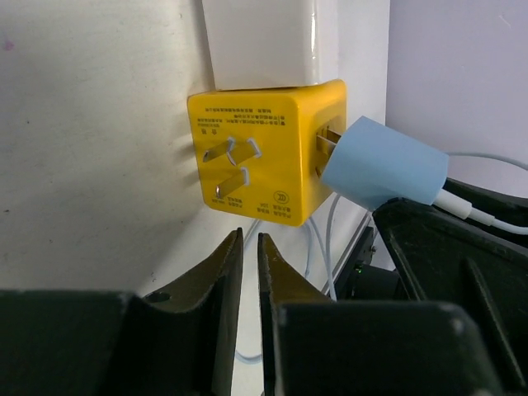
Which side of the yellow cube adapter seen at (261,162), left or right, should a spoon go if it must sit between the yellow cube adapter seen at (261,162) and the light-blue plug seen at (376,165) in the picture?
Answer: right
If I poke the right side of the yellow cube adapter seen at (261,162), as seen in the image, does it move closer to the light-blue plug seen at (376,165)?
Answer: no
